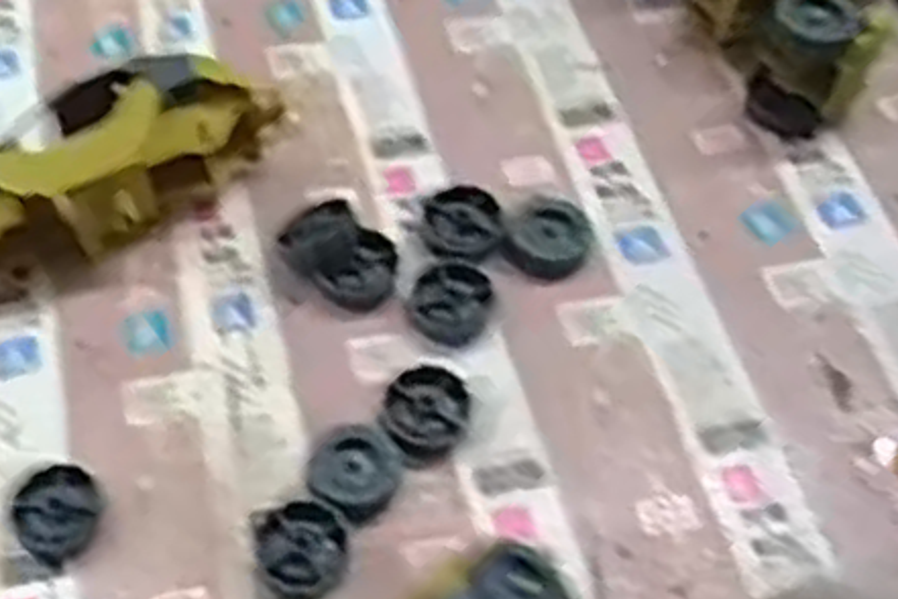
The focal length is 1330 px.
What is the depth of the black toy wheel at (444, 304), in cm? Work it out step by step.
Edges: (405, 304), (494, 304)
Physical size ≈ 3.9 cm
Size in pixels = 494 - 405 = 89 px
Depth = focal length · physical size / size in pixels = 1330 · 3.9 / 89 = 58.3 cm
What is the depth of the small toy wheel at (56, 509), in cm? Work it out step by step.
Edges: (56, 463), (56, 568)
Physical size ≈ 4.2 cm
Size in pixels = 568 - 463 = 105 px
Depth = focal length · physical size / size in pixels = 1330 · 4.2 / 105 = 53.2 cm
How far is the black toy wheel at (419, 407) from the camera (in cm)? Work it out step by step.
Edges: (425, 364), (425, 462)
Physical size ≈ 4.1 cm
Size in pixels = 462 - 364 = 98 px
Depth = focal length · physical size / size in pixels = 1330 · 4.1 / 98 = 55.6 cm
